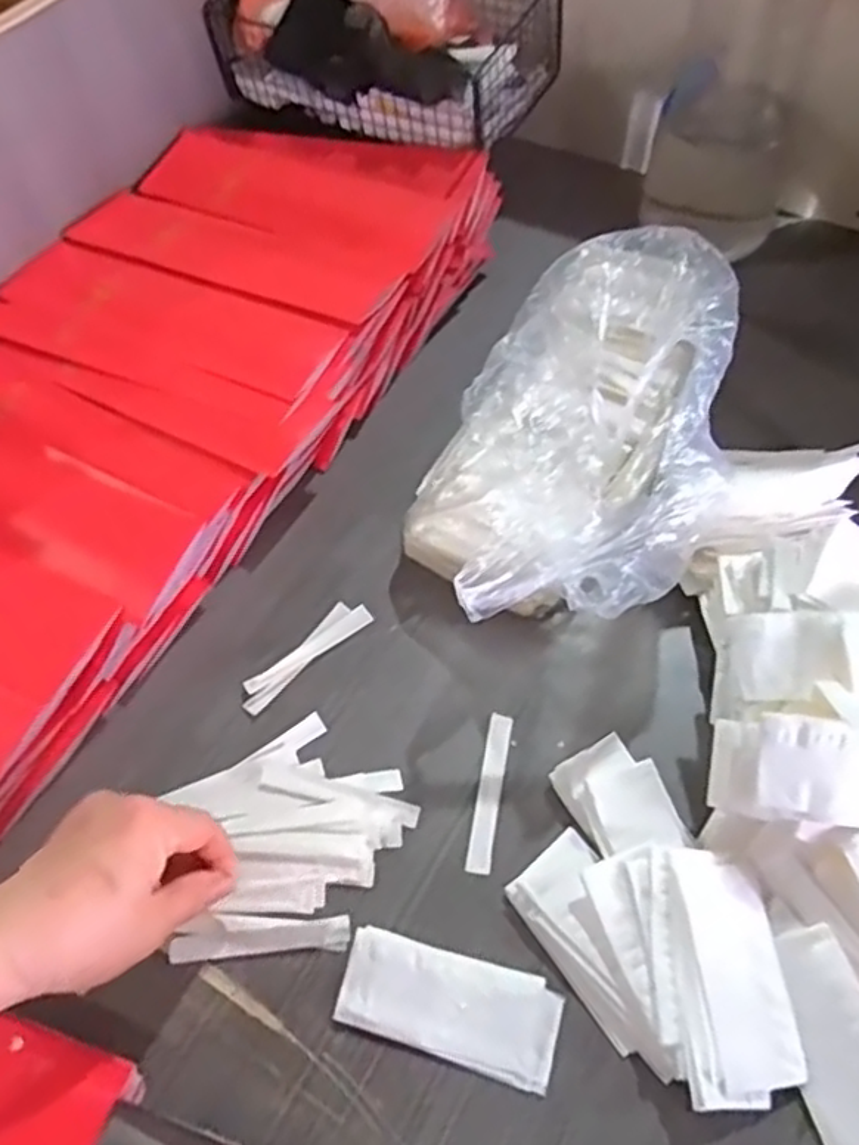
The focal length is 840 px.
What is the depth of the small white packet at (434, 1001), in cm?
41.4
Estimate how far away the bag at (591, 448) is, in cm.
52.7
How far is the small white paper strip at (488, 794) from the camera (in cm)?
47.6
